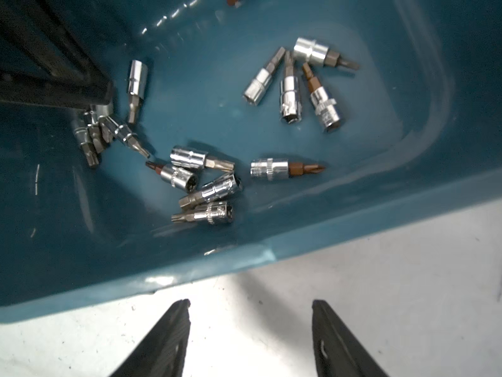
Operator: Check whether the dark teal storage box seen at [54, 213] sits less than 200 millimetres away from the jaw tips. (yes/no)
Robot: Yes
